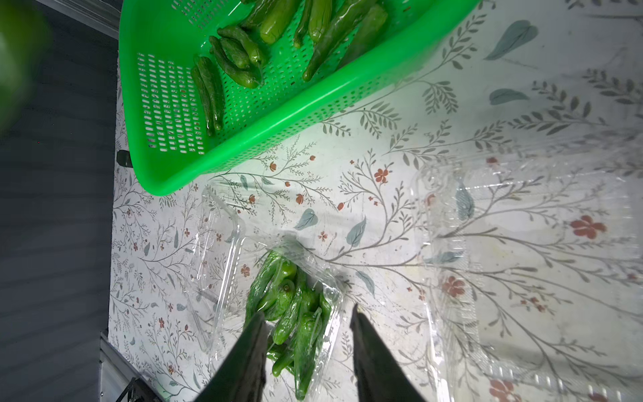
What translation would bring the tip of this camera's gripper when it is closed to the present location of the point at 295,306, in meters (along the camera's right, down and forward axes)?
(-0.016, 0.054, 0.137)

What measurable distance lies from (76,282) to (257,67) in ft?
2.060

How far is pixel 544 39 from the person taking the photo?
0.161 meters

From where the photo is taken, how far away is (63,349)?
0.511 meters

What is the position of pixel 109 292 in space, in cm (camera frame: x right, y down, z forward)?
(-51.0, 22.7, 57.0)

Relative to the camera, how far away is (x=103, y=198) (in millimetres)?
548

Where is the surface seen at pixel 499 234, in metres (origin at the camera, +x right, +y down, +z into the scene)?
(0.145, 0.027, 0.173)

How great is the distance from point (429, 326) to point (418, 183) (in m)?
0.118

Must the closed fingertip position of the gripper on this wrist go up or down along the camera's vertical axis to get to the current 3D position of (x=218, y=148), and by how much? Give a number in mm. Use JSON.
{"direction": "up", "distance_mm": 89}

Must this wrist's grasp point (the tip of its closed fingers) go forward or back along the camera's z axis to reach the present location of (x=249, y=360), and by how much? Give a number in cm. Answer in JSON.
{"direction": "back", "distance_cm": 2.9}

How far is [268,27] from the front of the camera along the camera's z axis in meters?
0.260

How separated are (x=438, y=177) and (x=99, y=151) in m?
0.709

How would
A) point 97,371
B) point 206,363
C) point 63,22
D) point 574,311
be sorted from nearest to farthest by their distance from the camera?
point 574,311
point 206,363
point 63,22
point 97,371

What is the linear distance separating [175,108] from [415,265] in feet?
1.161

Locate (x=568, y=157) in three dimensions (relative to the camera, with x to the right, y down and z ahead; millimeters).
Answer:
(177, -25, 155)

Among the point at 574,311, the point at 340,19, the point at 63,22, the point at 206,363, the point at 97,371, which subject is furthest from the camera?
the point at 97,371

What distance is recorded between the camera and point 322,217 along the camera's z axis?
0.252 m

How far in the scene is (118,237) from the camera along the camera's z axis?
52.6 centimetres

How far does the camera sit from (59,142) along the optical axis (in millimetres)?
484

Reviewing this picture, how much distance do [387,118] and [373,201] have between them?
76mm

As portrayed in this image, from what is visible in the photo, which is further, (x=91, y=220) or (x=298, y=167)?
(x=91, y=220)

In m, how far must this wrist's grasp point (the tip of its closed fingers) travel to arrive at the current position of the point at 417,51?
0.137

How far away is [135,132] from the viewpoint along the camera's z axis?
0.277 meters

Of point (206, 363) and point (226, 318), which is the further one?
point (206, 363)

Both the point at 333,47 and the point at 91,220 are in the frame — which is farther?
the point at 91,220

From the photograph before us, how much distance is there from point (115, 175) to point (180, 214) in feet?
0.941

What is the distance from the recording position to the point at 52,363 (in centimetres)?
49.9
